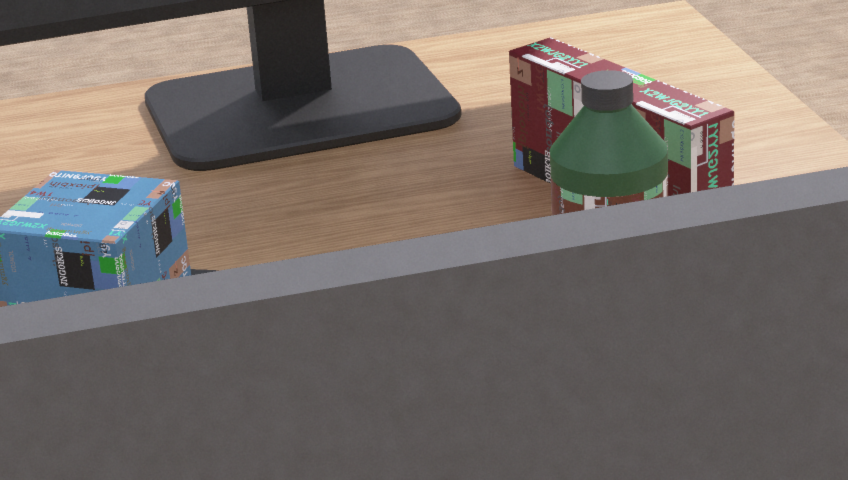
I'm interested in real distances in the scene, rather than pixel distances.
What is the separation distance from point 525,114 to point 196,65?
2.738 metres

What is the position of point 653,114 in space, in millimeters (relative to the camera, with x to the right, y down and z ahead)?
(145, -79, 1235)

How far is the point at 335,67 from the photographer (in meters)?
1.552

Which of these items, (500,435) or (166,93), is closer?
(500,435)

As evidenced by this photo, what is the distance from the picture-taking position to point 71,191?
907 mm

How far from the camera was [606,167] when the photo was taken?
3.683 ft

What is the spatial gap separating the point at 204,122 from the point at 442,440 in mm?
967

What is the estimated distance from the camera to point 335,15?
4243 mm

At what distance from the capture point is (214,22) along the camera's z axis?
13.947 ft

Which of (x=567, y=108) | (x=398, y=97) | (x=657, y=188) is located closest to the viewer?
(x=657, y=188)

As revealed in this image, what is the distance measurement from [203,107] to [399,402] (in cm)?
100.1

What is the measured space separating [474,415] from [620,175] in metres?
0.611

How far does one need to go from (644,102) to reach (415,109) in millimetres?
263

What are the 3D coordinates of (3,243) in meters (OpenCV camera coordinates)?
(-0.188, 0.002, 0.875)

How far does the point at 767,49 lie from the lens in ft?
12.812

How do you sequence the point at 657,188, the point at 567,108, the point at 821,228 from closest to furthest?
the point at 821,228 → the point at 657,188 → the point at 567,108

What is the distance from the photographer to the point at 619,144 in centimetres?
112.5

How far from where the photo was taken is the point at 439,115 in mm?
1451

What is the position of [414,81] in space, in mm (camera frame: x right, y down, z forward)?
(-7, -123, 1515)

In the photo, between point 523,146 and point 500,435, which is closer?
point 500,435

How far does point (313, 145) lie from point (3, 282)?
21.96 inches

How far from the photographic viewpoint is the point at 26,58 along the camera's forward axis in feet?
13.524

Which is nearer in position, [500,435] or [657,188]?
[500,435]
